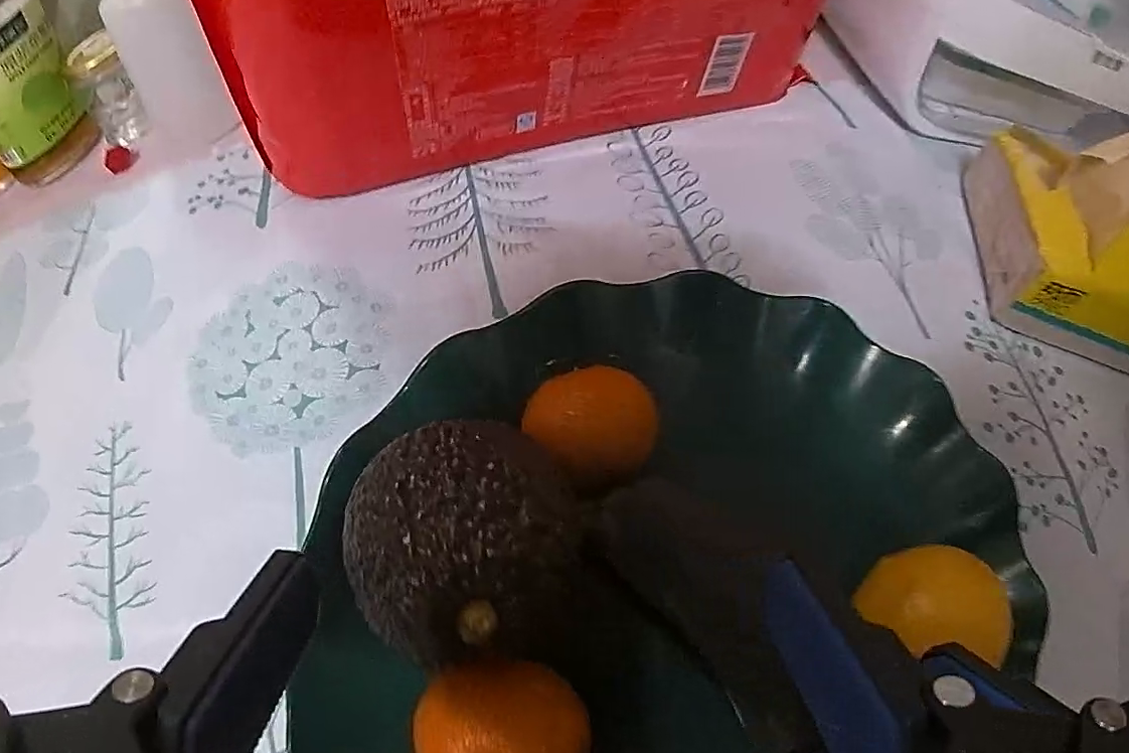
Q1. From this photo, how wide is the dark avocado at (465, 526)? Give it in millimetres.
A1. 55

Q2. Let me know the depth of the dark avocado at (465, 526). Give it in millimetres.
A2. 128

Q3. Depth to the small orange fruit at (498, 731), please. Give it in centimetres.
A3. 12.9

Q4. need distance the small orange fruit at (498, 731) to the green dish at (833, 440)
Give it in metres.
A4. 0.143

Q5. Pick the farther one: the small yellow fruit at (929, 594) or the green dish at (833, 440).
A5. green dish

